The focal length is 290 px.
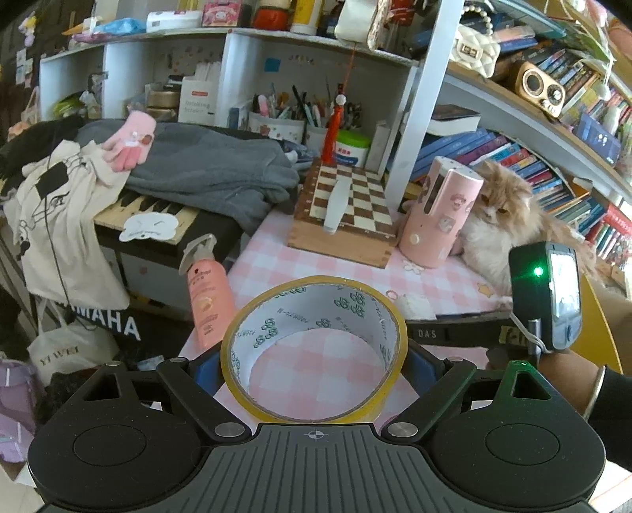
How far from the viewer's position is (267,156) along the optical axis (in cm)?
45.8

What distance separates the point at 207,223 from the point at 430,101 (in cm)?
43.3

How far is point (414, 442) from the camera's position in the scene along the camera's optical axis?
0.056m

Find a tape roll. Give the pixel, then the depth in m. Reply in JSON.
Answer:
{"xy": [314, 347], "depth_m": 0.294}

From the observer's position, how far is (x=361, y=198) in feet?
1.581

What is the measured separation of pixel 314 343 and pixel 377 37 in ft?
1.767

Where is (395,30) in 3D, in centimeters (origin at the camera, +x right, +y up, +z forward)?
(16.6, 51.3, 45.3)

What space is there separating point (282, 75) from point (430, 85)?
0.461 metres

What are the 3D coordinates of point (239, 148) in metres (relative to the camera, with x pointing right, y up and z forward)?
(-0.137, 0.216, 0.472)

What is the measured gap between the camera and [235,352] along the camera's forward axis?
12.6 cm

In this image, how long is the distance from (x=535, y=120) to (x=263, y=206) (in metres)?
0.635

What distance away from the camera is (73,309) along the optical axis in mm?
690

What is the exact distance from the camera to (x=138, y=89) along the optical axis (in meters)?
0.669

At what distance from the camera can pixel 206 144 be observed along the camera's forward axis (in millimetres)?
472

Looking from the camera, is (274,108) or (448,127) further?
(274,108)

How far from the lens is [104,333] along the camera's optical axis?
2.596 feet

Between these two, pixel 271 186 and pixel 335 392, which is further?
pixel 271 186

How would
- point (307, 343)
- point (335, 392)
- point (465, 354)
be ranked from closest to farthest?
point (335, 392) < point (307, 343) < point (465, 354)
